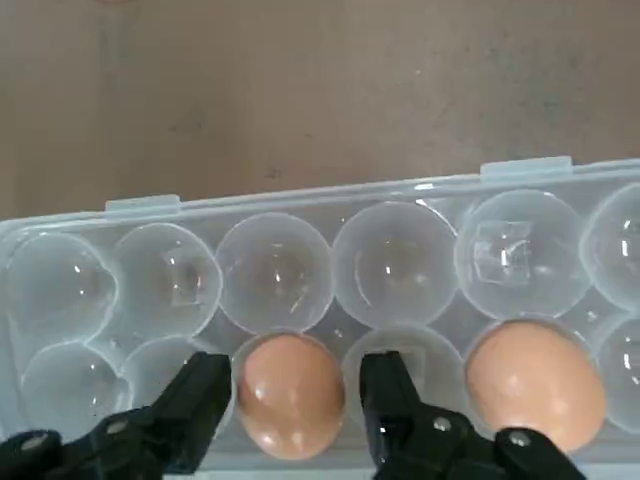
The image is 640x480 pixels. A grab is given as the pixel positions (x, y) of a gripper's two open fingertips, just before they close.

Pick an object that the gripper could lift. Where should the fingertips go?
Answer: [[221, 352], [370, 422]]

